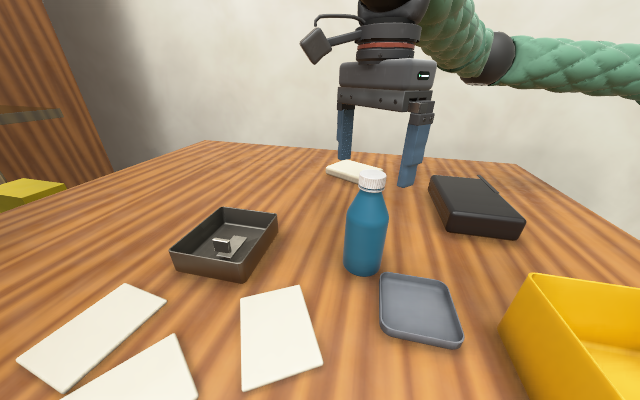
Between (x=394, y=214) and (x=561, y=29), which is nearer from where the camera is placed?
(x=394, y=214)

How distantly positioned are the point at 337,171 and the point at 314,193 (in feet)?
0.443

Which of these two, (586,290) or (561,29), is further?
(561,29)

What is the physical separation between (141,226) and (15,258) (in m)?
0.183

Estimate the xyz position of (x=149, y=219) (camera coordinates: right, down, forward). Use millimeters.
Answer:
(-387, 44, 527)

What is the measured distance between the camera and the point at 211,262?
14.01 inches

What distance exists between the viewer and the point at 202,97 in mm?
1654

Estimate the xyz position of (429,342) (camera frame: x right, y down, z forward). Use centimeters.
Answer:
(13.3, 17.3, 28.2)

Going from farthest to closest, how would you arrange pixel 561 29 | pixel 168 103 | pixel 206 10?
pixel 168 103
pixel 206 10
pixel 561 29

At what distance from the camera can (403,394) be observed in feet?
0.797

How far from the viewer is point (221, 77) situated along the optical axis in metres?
1.562

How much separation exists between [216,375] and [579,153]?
1.976 m

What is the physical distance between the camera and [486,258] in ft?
1.413

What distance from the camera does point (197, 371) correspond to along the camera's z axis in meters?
0.258

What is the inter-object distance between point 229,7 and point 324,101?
763mm

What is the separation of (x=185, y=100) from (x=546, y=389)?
2.101m

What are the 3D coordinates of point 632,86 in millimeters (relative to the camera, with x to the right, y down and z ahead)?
(698, -254, 519)

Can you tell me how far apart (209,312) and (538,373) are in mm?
382

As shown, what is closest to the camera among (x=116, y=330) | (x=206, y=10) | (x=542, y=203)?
(x=116, y=330)

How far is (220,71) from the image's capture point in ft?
5.071

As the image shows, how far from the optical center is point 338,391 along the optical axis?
0.244 meters

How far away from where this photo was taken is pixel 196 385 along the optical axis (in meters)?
0.247

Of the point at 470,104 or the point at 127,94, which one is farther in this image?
the point at 127,94
